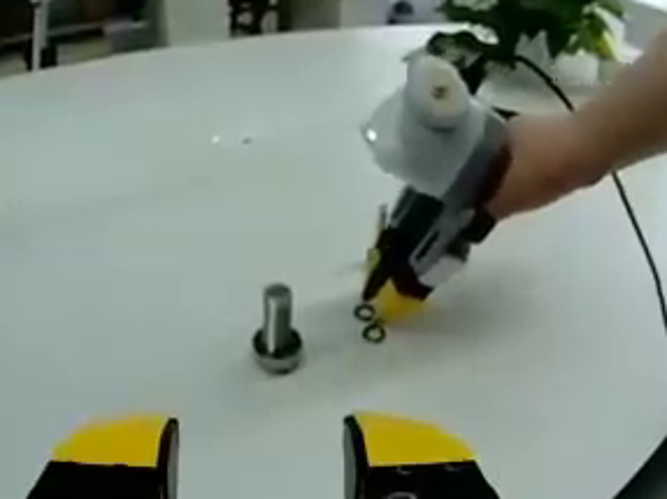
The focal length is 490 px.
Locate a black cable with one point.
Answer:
(640, 237)

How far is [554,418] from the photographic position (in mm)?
325

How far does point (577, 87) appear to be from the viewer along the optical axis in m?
1.02

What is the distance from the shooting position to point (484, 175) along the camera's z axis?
298 millimetres

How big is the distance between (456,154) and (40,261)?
387 mm

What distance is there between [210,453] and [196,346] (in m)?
0.10

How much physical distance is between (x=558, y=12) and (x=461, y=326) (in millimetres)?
742

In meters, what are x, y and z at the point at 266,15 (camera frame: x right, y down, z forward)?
(-0.547, -2.059, 3.952)

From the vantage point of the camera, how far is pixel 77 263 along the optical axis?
42.0cm

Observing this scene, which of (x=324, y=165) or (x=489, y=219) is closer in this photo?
(x=489, y=219)

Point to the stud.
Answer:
(277, 328)

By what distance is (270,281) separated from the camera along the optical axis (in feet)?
1.41

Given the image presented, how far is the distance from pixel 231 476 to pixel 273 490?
0.03 metres

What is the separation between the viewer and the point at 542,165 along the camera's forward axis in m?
0.29

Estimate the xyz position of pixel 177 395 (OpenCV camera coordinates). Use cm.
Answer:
(-10.5, 10.4, 32.1)

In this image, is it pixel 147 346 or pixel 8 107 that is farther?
pixel 8 107

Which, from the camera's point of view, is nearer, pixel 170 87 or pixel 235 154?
pixel 235 154

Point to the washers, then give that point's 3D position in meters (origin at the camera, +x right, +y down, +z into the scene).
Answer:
[370,314], at (0.031, 0.054, 0.404)

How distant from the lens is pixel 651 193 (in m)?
0.62

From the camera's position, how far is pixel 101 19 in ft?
12.87
